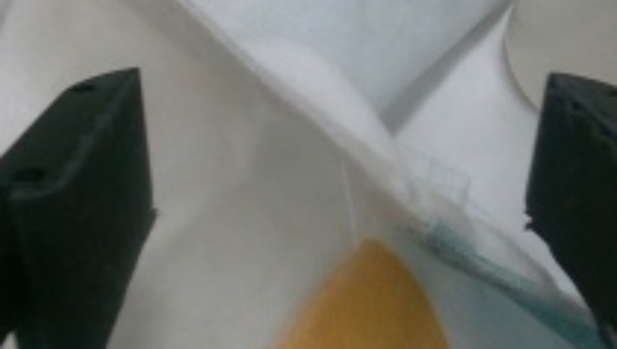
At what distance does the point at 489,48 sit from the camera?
20.1 centimetres

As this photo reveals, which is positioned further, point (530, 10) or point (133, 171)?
point (530, 10)

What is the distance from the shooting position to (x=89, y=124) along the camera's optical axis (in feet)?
0.306

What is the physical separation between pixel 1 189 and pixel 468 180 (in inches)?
5.23

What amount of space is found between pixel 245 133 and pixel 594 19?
9.1cm

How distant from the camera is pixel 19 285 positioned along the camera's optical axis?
81 mm

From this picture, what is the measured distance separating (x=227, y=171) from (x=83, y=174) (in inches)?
2.61

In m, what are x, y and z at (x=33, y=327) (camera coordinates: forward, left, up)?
(0.083, 0.036, -0.020)

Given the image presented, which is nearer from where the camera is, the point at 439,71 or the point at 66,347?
the point at 66,347

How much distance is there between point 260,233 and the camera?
0.479 ft

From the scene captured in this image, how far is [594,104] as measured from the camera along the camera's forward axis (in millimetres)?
100

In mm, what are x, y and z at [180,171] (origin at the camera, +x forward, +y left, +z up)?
(150, 30, 1)

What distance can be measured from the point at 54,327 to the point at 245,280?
0.062 m

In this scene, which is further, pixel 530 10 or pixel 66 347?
pixel 530 10

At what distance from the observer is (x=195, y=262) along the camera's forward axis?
14.5 centimetres

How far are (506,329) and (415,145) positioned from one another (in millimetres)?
56

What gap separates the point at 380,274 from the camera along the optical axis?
138mm

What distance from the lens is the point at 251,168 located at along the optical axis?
0.151 meters

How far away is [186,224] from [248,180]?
0.058 feet

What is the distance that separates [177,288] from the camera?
142 millimetres

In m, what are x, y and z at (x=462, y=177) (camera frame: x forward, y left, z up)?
(0.181, -0.043, -0.001)
